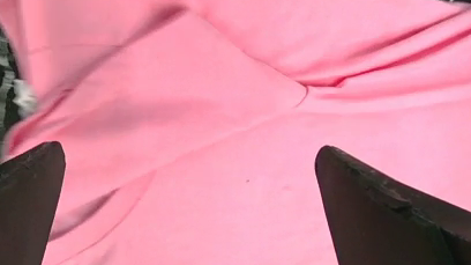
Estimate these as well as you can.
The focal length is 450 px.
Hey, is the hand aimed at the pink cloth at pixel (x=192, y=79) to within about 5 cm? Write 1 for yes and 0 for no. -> 0
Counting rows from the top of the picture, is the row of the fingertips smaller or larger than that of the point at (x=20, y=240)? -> smaller
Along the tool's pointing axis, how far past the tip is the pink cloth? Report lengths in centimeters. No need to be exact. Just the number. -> 14
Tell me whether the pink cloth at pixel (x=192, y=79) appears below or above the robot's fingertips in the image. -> above
